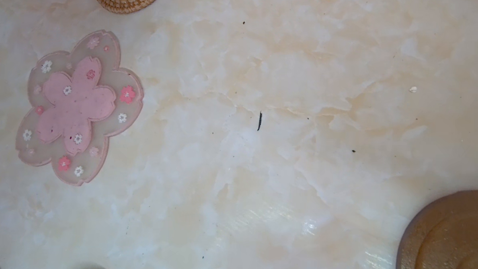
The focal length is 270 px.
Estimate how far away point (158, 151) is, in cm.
25.1
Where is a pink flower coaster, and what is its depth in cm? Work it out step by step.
Location: (85, 95)
Edges: (33, 165), (118, 45)
Size in pixels = √((118 − 33)² + (165 − 45)²) = 147 px
Actual size ≈ 14.7 cm
Depth = focal length × actual size ÷ size in pixels = 270 × 14.7 ÷ 147 = 27.0 cm
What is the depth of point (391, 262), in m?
0.191
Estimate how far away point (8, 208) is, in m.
0.278
